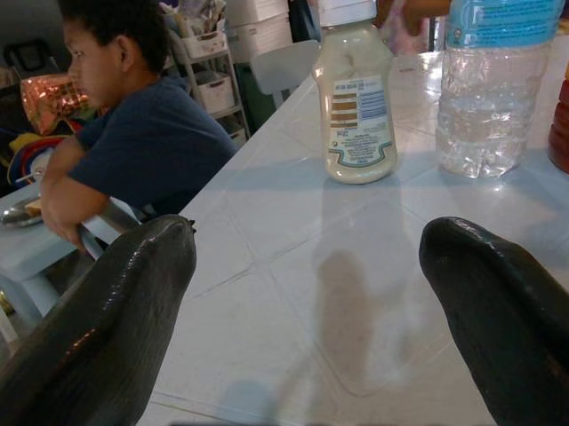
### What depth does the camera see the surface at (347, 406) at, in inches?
5.9 inches, roughly.

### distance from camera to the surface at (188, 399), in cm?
The surface at (188, 399) sits about 16.4 centimeters away.

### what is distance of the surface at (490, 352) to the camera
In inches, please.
It's 2.9 inches away.

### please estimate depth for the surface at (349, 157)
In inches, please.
11.2 inches or so.

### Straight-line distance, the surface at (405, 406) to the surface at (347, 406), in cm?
Best guess: 2.4 centimeters.

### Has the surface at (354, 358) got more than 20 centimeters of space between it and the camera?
no

